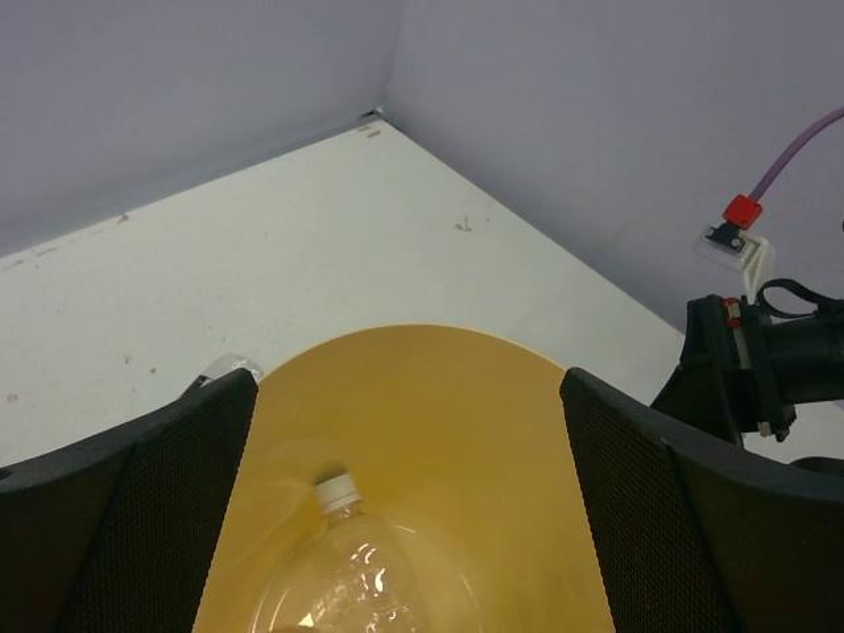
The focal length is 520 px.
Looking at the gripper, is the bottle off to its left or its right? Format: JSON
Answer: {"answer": "left"}
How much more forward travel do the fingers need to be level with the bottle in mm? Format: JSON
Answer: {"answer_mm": 17}
